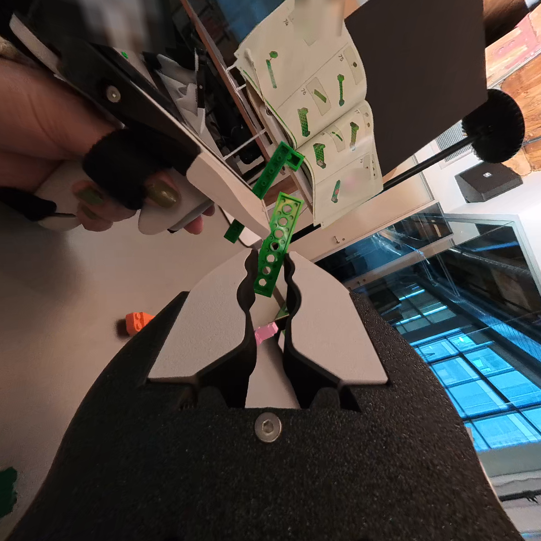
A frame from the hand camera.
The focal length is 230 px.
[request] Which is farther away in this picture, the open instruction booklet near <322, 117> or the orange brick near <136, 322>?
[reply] The open instruction booklet
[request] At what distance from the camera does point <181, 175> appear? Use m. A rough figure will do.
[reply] 0.12 metres
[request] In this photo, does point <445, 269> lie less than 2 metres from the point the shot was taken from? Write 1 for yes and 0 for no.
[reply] 0
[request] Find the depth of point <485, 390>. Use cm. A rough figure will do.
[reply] 379 centimetres
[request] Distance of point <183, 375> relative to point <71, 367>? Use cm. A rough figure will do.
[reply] 12 centimetres
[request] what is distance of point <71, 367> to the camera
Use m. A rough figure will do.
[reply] 0.14 metres
